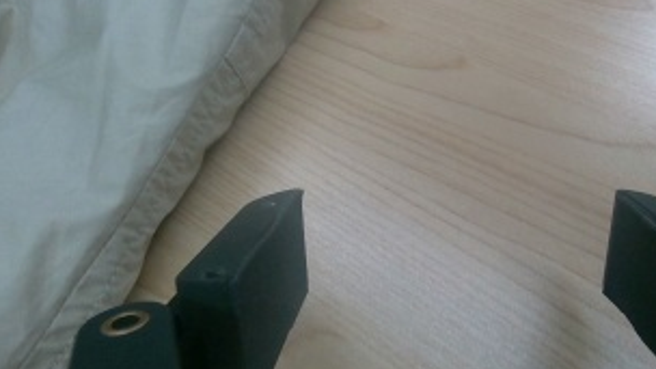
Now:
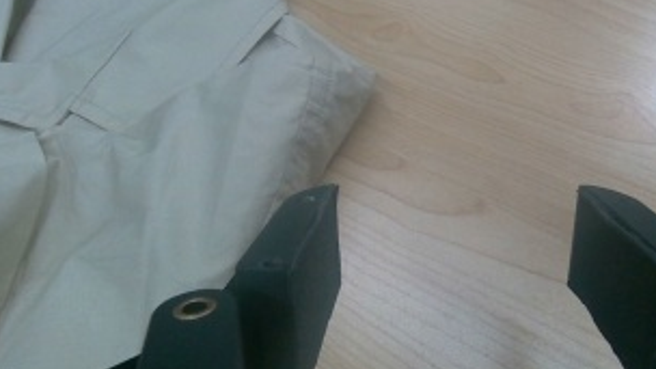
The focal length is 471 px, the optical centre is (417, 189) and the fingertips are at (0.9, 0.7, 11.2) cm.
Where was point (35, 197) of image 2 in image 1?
out of view
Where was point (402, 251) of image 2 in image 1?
[382, 101]
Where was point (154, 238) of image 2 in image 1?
[111, 50]
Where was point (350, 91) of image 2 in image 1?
out of view
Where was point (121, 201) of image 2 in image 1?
[77, 30]
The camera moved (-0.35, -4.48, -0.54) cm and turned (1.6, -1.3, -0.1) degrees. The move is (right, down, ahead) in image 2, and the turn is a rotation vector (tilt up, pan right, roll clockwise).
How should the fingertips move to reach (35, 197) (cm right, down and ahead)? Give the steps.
In image 1: out of view, so can't triangulate
Depth by eye ≈ 15.1 cm
Right of the camera ≈ -12.4 cm
Down from the camera ≈ 0.3 cm
Offset = (right, down, depth) - fingertips = (-12.4, 0.3, 15.1) - (0.9, 0.7, 11.2) = (-13.3, -0.4, 3.9) cm
Is that point where the fingertips would close? no
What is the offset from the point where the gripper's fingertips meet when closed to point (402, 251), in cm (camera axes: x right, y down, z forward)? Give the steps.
In image 1: (382, 101)
Lens distortion: small
Without the rotation = (382, 101) rotated by (-1.6, 1.3, 0.1) degrees = (393, 115)
Shift in y = 115 - 251 = -136 px
Pixels from centre = 115 - 189 = -74 px
Depth = (focal length × move down - pixels from centre × move ahead) / shift = (471 × (-4.48) - (-74) × (-0.54)) / (-136) = (-2110.08 - 39.96) / (-136) = -2150.04 / (-136) = 15.8 cm
Right of the camera = (x - centre x) × depth / focal length = (402 - 417) × 15.8 / 471 = -0.5 cm
Down from the camera = (y - centre y) × depth / focal length = (251 - 189) × 15.8 / 471 = 2.1 cm
Offset = (right, down, depth) - fingertips = (-0.5, 2.1, 15.8) - (0.9, 0.7, 11.2) = (-1.4, 1.4, 4.6) cm
Is that point where the fingertips would close? no
